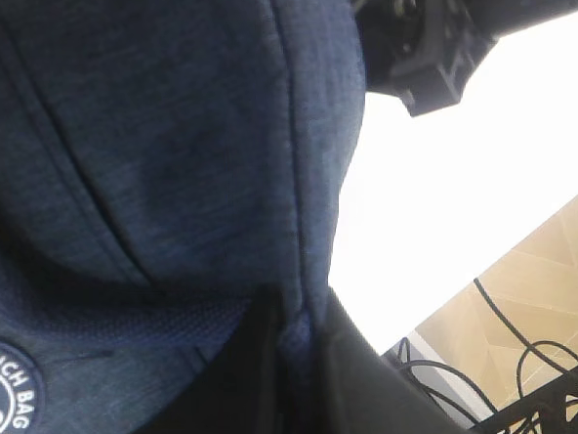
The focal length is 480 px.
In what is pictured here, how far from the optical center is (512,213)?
38.5 centimetres

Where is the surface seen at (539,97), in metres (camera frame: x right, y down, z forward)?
(0.197, -0.094, 0.378)

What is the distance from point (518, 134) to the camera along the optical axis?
37.5 cm

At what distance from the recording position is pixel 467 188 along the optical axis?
0.36 meters

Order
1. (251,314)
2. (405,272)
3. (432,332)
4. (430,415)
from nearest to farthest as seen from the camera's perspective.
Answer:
(430,415) → (251,314) → (405,272) → (432,332)

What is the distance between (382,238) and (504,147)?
12.6cm

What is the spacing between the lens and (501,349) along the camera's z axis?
1421 mm

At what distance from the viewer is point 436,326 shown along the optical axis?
4.271ft

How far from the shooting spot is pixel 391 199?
1.100 ft

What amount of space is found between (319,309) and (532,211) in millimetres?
350

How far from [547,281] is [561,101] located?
124.2cm

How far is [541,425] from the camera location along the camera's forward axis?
1.754 feet

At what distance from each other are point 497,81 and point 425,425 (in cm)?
34.8

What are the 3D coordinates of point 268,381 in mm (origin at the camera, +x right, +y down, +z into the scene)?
(-3, 26, 79)

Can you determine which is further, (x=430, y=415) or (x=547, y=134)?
(x=547, y=134)

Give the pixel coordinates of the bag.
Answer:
[170,122]

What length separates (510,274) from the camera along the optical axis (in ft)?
4.57

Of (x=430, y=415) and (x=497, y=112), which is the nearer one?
(x=430, y=415)
